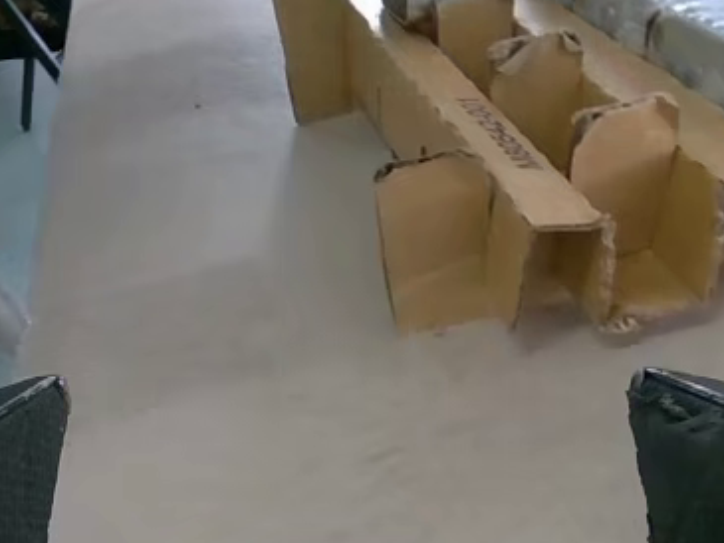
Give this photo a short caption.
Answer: Folded packaging insert on a pale table
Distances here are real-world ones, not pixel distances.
Distance between the point at (26, 478) and the point at (679, 0) please
Round it. Don't use digits.
Answer: twenty-two centimetres
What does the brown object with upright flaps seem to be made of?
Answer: Corrugated cardboard
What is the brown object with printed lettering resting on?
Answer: It is resting on a pale, flat tabletop.
whether the point at (623, 74) is farther from the viewer than the point located at (502, 165)
Answer yes or no.
Answer: yes
